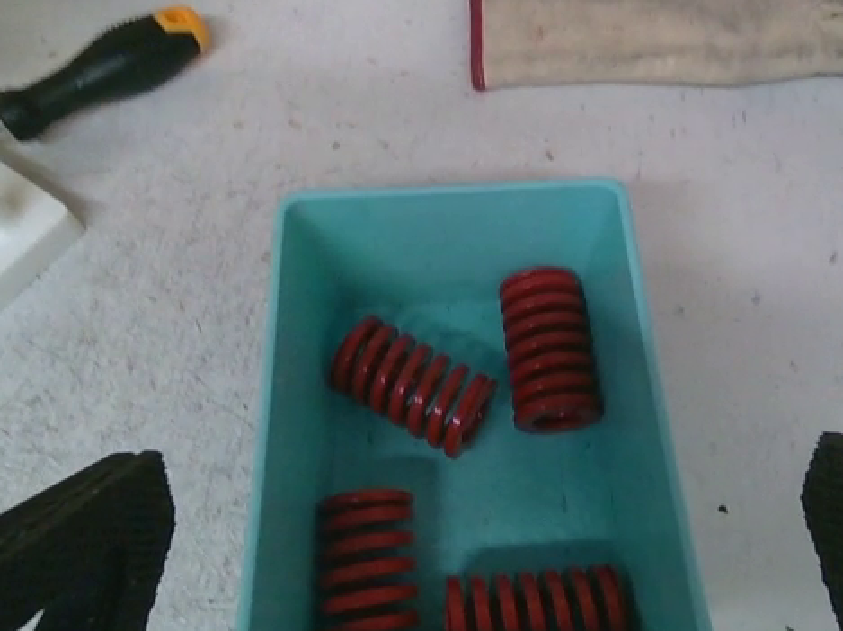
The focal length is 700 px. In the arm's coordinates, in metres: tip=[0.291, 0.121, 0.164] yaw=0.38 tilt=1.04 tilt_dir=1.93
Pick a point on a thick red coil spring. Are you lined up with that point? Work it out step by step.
Thick red coil spring: at (392, 374)
Where the gripper would land, going straight down: (471, 588)
Error right in the image ~ -0.026 m
Error up in the image ~ 0.062 m
Image right, in the arm's axes = (cos(yaw), sin(yaw)) = (cos(0.38), sin(0.38)) = (0.929, 0.371)
Image up, in the arm's axes = (-sin(yaw), cos(yaw)) = (-0.371, 0.929)
Move = error right * image right + error up * image up = -0.026 * (0.929, 0.371) + 0.062 * (-0.371, 0.929) = (-0.047, 0.048) m
Goal = tip + move = (0.291, 0.121) + (-0.047, 0.048) = (0.244, 0.169) m
Length of the move = sqrt((-0.047)**2 + 0.048**2) = 0.067 m
Lined up (within 0.02 m)? 0.067 >= 0.02, so no
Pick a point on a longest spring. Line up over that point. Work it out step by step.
Longest spring: at (369, 619)
Where the gripper would land, going straight down: (471, 588)
Error right in the image ~ -0.028 m
Error up in the image ~ -0.009 m
Image right, in the arm's axes = (cos(yaw), sin(yaw)) = (cos(0.38), sin(0.38)) = (0.929, 0.371)
Image up, in the arm's axes = (-sin(yaw), cos(yaw)) = (-0.371, 0.929)
Move = error right * image right + error up * image up = -0.028 * (0.929, 0.371) + (-0.009) * (-0.371, 0.929) = (-0.023, -0.019) m
Goal = tip + move = (0.291, 0.121) + (-0.023, -0.019) = (0.268, 0.102) m
Length of the move = sqrt((-0.023)**2 + (-0.019)**2) = 0.030 m
Lined up already (within 0.02 m)? 0.030 >= 0.02, so no
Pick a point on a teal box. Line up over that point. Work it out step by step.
Teal box: at (421, 257)
Where the gripper would land, going straight down: (471, 588)
Error right in the image ~ -0.018 m
Error up in the image ~ 0.102 m
Image right, in the arm's axes = (cos(yaw), sin(yaw)) = (cos(0.38), sin(0.38)) = (0.929, 0.371)
Image up, in the arm's axes = (-sin(yaw), cos(yaw)) = (-0.371, 0.929)
Move = error right * image right + error up * image up = -0.018 * (0.929, 0.371) + 0.102 * (-0.371, 0.929) = (-0.055, 0.088) m
Goal = tip + move = (0.291, 0.121) + (-0.055, 0.088) = (0.236, 0.209) m
Length of the move = sqrt((-0.055)**2 + 0.088**2) = 0.104 m
Lined up already (within 0.02 m)? 0.104 >= 0.02, so no
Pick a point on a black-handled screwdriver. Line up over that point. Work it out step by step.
Black-handled screwdriver: at (144, 51)
Where the gripper would land, going straight down: (471, 588)
Error right in the image ~ -0.145 m
Error up in the image ~ 0.211 m
Image right, in the arm's axes = (cos(yaw), sin(yaw)) = (cos(0.38), sin(0.38)) = (0.929, 0.371)
Image up, in the arm's axes = (-sin(yaw), cos(yaw)) = (-0.371, 0.929)
Move = error right * image right + error up * image up = -0.145 * (0.929, 0.371) + 0.211 * (-0.371, 0.929) = (-0.213, 0.142) m
Goal = tip + move = (0.291, 0.121) + (-0.213, 0.142) = (0.078, 0.263) m
Length of the move = sqrt((-0.213)**2 + 0.142**2) = 0.256 m
Lined up already (within 0.02 m)? 0.256 >= 0.02, so no
